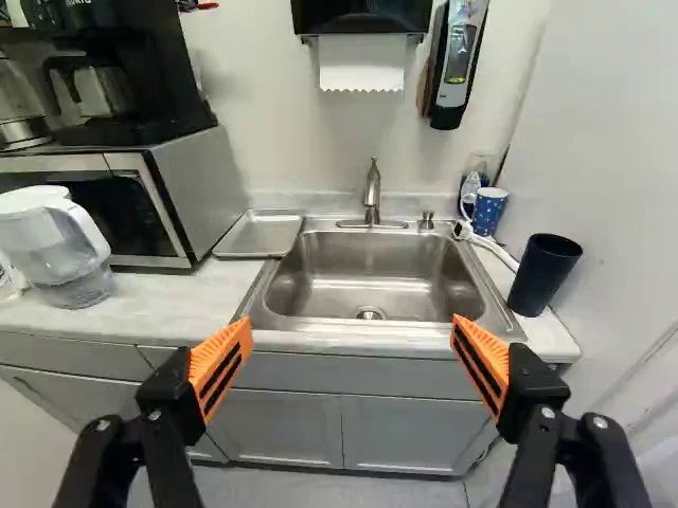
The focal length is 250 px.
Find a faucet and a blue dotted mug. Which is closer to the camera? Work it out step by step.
Faucet: at (373, 221), depth ≈ 89.3 cm
Blue dotted mug: at (491, 198), depth ≈ 76.0 cm
Compare the depths: 76.0 < 89.3
Closer to the camera: blue dotted mug
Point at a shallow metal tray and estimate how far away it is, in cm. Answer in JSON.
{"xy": [265, 233], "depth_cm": 87.3}
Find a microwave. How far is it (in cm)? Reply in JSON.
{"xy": [165, 200], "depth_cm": 57.9}
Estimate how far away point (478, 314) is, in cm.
62.4
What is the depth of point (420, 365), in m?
0.545
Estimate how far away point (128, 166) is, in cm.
52.0
